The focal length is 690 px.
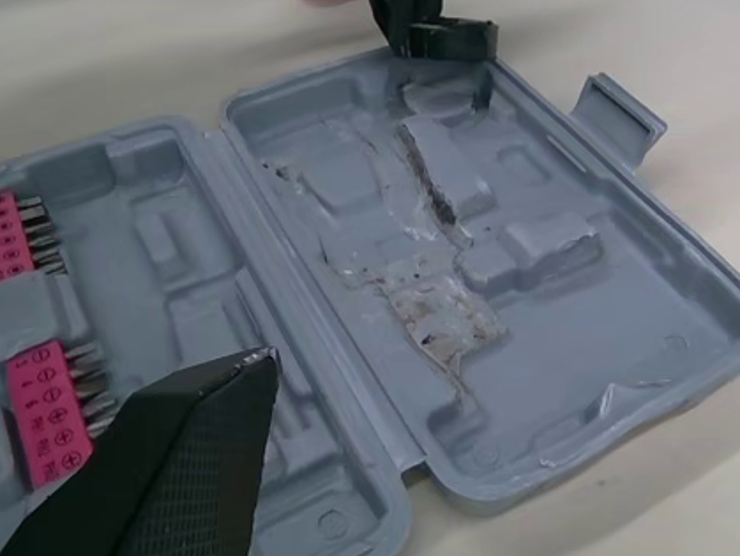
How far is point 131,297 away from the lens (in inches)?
10.08

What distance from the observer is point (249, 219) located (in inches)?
9.98

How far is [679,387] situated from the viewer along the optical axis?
19.8cm

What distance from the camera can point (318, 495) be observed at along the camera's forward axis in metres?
0.196

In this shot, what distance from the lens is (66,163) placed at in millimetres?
275

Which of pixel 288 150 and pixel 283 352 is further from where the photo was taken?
pixel 288 150

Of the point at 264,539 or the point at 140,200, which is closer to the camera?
the point at 264,539

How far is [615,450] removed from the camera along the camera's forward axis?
0.205 metres

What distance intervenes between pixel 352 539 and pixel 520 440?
6.0cm

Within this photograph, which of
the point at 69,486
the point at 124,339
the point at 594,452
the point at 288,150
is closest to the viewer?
the point at 69,486

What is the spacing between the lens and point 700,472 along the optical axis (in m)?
0.202

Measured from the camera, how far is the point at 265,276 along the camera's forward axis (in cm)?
23.6

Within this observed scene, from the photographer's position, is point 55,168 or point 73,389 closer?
point 73,389

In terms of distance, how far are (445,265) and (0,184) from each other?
0.541ft

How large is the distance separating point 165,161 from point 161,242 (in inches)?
1.43

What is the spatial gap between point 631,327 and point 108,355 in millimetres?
177

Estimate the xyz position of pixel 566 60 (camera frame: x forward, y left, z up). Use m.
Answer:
(0.346, -0.099, 0.110)

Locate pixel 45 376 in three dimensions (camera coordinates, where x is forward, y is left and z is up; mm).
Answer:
(216, 96, -30)

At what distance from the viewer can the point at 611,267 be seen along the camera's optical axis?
0.822 ft

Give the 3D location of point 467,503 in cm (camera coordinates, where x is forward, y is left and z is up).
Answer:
(18.8, -2.7, -6.3)

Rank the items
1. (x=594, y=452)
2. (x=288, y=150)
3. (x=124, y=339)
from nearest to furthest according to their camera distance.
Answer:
(x=594, y=452)
(x=124, y=339)
(x=288, y=150)

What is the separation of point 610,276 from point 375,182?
10.0 centimetres

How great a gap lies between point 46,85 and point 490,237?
0.238 metres
